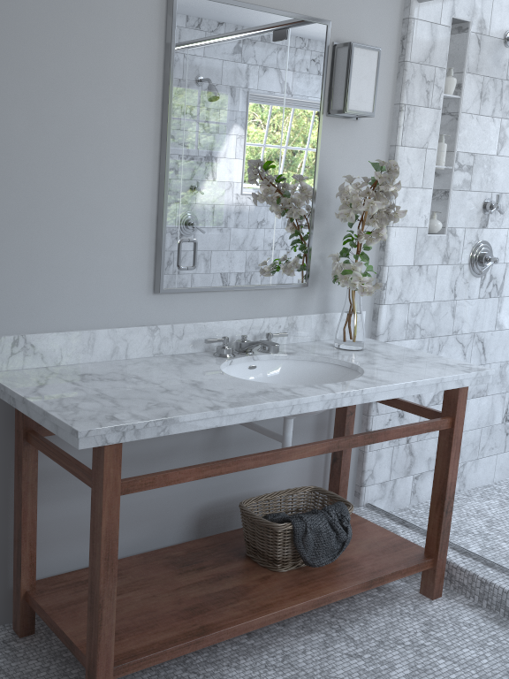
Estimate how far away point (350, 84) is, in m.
2.90
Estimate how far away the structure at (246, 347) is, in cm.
283.9
